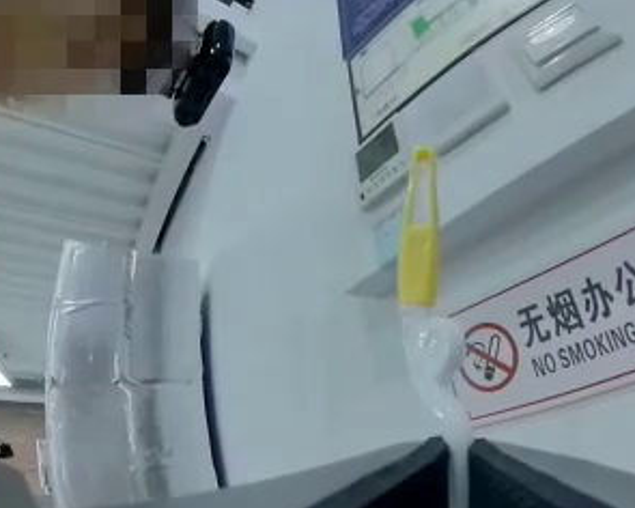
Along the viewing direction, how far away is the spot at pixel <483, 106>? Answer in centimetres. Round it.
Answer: 26
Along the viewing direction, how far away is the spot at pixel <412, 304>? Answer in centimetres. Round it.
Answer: 13
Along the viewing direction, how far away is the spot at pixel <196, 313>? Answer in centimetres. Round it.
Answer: 91
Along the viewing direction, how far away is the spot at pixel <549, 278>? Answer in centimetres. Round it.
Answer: 22
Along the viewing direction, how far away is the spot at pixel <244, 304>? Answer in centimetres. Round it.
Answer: 74
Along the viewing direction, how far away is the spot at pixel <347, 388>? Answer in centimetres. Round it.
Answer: 42
